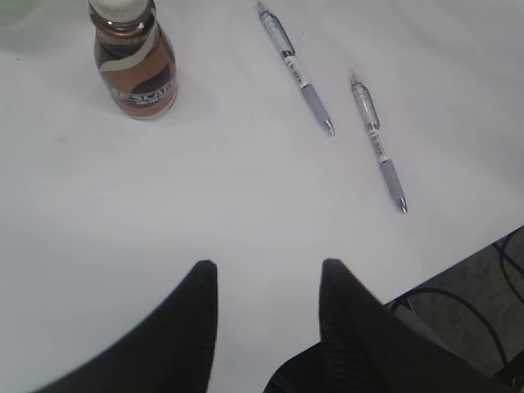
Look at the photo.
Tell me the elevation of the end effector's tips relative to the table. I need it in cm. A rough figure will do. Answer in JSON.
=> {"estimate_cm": 25}
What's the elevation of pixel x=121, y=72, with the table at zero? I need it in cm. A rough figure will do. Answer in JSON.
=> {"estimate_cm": 9}
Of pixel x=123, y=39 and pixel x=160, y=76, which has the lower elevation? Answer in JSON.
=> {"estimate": "pixel x=160, y=76"}
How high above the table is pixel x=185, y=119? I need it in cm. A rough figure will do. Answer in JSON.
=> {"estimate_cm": 0}
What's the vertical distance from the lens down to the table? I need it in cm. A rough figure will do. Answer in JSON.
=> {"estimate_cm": 37}
